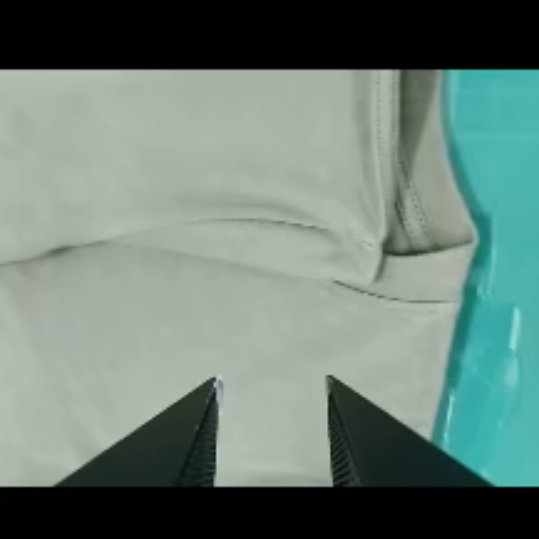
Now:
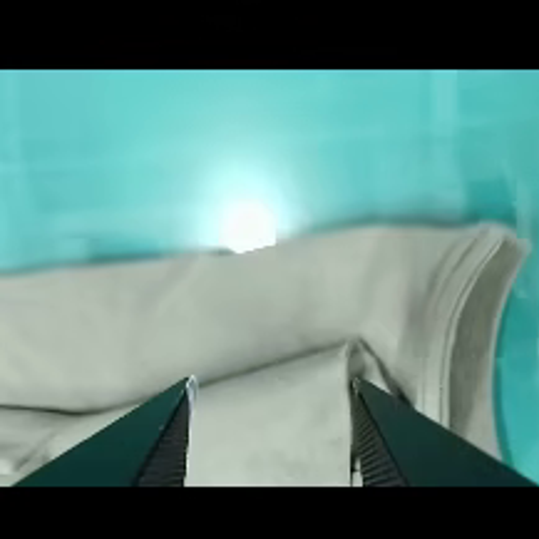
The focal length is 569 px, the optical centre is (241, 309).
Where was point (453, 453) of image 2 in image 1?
on the gripper
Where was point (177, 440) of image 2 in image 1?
on the gripper
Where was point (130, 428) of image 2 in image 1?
on the gripper
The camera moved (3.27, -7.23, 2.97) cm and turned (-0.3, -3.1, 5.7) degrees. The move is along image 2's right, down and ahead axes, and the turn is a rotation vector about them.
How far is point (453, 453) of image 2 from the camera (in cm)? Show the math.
Match in image 1: it moves with the camera, so can't triangulate
Depth ≈ 11.7 cm
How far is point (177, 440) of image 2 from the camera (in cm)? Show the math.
Match in image 1: it moves with the camera, so can't triangulate
Depth ≈ 14.9 cm
